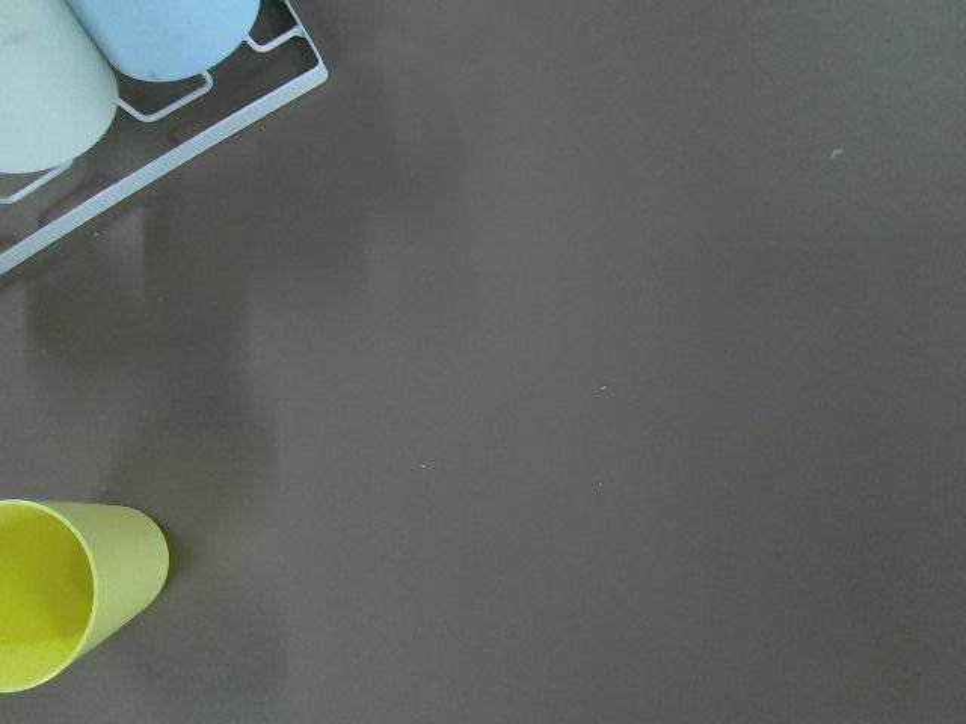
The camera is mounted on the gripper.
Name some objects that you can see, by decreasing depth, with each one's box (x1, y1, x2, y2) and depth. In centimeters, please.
1. white wire rack: [0, 0, 328, 275], 37.7 cm
2. yellow plastic cup: [0, 499, 169, 692], 34.9 cm
3. blue plastic cup: [68, 0, 260, 81], 28.0 cm

